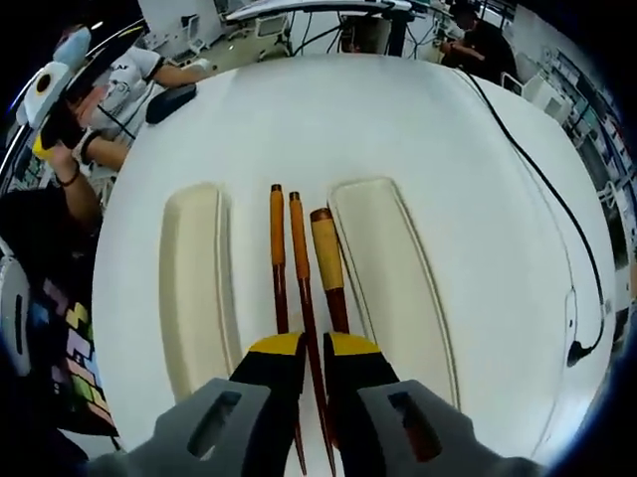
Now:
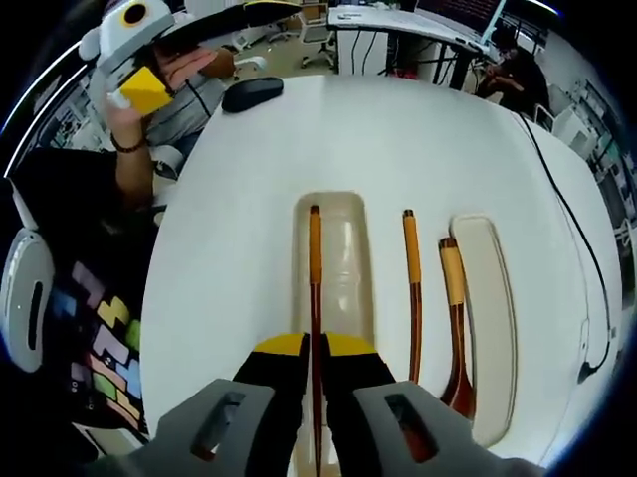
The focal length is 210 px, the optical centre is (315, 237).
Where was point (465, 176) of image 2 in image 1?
[365, 137]
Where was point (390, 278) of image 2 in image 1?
[251, 260]
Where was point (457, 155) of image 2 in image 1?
[359, 117]
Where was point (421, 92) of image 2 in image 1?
[336, 64]
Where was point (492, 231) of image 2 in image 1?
[395, 191]
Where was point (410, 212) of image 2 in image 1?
[278, 186]
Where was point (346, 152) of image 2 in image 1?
[231, 140]
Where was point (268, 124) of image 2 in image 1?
[177, 129]
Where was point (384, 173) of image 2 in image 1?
[261, 152]
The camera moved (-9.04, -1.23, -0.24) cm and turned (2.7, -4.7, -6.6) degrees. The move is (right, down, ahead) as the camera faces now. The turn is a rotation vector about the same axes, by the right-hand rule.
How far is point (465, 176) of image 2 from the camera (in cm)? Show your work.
In image 1: (365, 137)
Lens distortion: too large to triangulate
Depth ≈ 17.7 cm
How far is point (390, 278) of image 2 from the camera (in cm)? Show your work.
In image 1: (251, 260)
Lens distortion: small
With the camera's turn undone = (251, 260) rotated by (-2.7, 4.7, 6.6) degrees = (266, 263)
Parallax in x = 266 - 390 = -124 px
Pixels from centre = 266 - 315 = -49 px
Depth = (focal length * move right - pixels from centre * move ahead) / parallax = (210 * (-9.04) - (-49) * (-0.24)) / (-124) = (-1898.4 - 11.76) / (-124) = -1910.16 / (-124) = 15.4 cm
